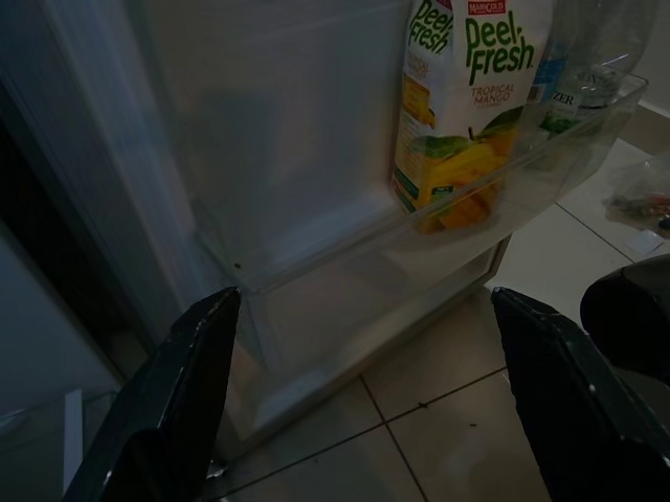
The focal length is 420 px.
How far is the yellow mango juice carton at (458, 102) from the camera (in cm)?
29.5
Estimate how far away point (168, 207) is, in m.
0.217
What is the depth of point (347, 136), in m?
0.318
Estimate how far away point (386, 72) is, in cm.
30.1
